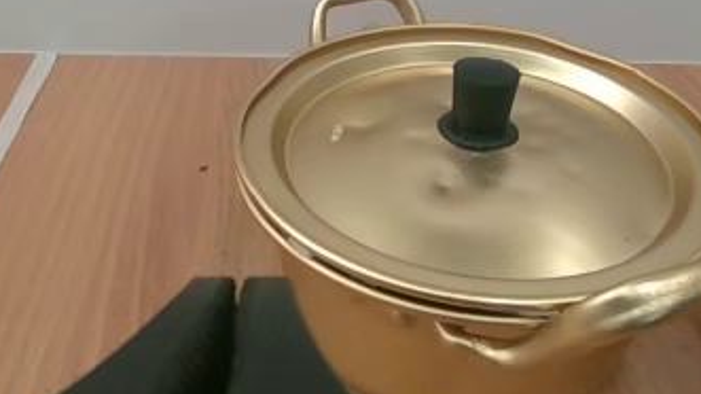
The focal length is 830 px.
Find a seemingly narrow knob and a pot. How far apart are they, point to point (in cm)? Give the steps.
Seemingly narrow knob: at (479, 104), depth ≈ 27.0 cm
Pot: at (443, 367), depth ≈ 24.5 cm
Offset across the image ≈ 8.0 cm
Depth offset = 27.0 - 24.5 = 2.5 cm
Total distance = √(offset across the image² + depth offset²) = √(8.0² + 2.5²) = 8.4 cm
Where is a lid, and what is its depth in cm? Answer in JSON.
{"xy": [549, 193], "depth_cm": 25.8}
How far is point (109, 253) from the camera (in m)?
0.340
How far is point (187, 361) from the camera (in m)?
0.092
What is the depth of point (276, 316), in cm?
10.8
